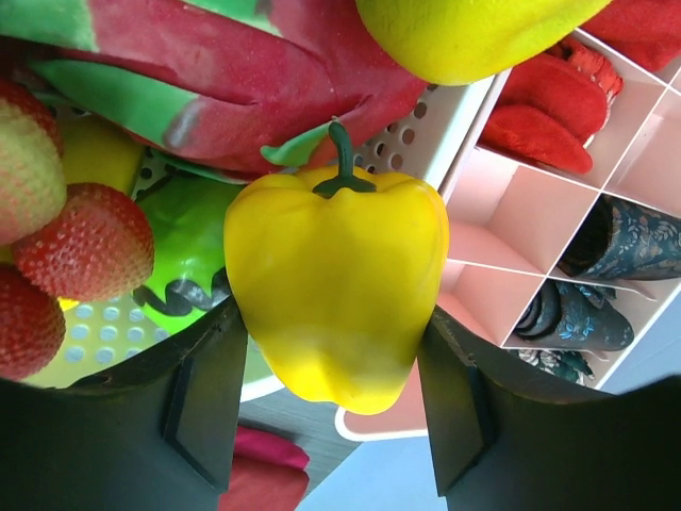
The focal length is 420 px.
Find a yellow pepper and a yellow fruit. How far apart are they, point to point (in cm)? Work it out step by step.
Yellow pepper: at (336, 249), depth ≈ 10.9 cm
Yellow fruit: at (450, 42), depth ≈ 10.0 cm
Gap across the image ≈ 5.7 cm
Depth gap = 10.9 - 10.0 = 0.9 cm
Straight-line distance = sqrt(gap across the image^2 + depth gap^2) = sqrt(5.7^2 + 0.9^2) = 5.8 cm
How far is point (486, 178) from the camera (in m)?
0.285
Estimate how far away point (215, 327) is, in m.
0.108
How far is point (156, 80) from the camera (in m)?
0.115
